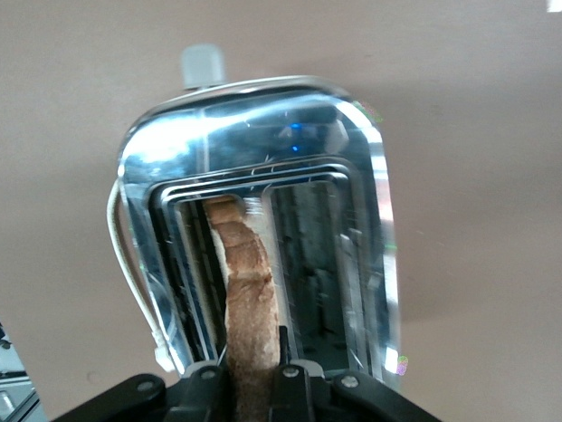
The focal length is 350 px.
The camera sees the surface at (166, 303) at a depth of 21.8 centimetres.
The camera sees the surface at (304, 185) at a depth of 19.2 centimetres.
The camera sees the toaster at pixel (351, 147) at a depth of 18.0 centimetres.
